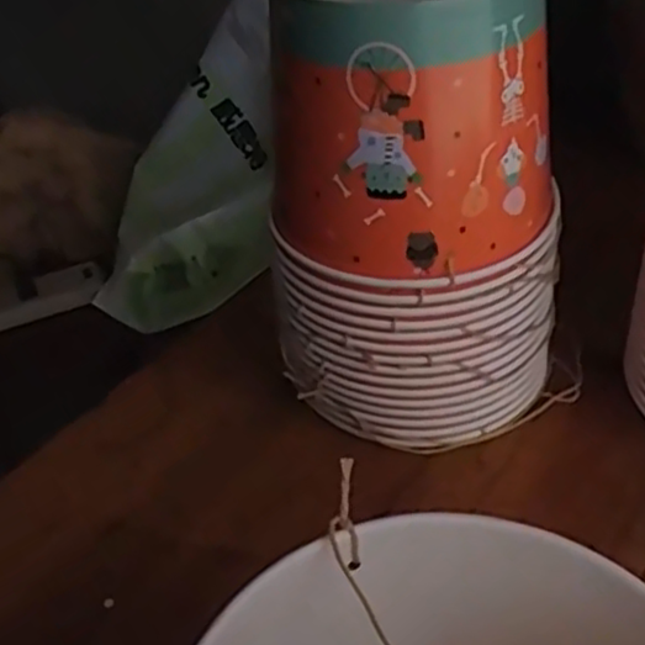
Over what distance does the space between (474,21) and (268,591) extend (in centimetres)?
24.1

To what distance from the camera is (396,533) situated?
28.7 cm

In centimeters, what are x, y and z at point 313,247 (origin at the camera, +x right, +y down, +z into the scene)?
(-0.4, -3.9, 42.4)

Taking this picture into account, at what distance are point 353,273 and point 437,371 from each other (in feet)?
0.243

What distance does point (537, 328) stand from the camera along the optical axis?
18.43 inches

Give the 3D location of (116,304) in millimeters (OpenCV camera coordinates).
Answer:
(-228, -21, 916)

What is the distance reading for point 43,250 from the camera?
3.289 feet

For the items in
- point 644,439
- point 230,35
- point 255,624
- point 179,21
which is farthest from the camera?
point 179,21

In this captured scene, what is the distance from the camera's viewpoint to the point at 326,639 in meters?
0.278

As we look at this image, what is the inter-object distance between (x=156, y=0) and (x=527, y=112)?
1136mm

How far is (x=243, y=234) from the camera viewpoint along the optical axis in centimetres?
86.9

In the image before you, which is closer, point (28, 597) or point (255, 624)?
point (255, 624)

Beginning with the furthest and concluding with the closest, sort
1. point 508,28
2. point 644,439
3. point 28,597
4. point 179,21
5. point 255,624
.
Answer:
point 179,21 > point 644,439 > point 28,597 > point 508,28 > point 255,624

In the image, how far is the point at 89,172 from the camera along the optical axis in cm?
97.0

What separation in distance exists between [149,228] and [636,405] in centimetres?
56.5

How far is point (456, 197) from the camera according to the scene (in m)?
0.385

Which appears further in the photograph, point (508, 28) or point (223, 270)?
point (223, 270)

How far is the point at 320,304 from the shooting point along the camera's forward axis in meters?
0.447

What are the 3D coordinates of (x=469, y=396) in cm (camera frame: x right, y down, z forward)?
(8.1, 4.0, 46.8)

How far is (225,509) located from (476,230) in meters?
0.206

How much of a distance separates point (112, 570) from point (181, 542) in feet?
0.125

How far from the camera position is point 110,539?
45.5cm
